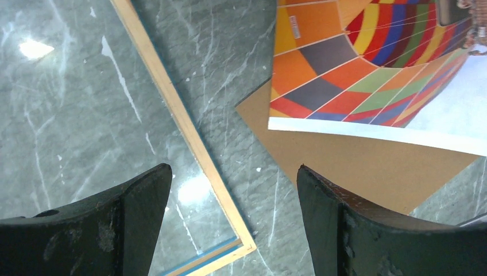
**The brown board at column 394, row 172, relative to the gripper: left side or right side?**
right

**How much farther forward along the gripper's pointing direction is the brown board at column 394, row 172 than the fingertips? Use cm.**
11.6 cm

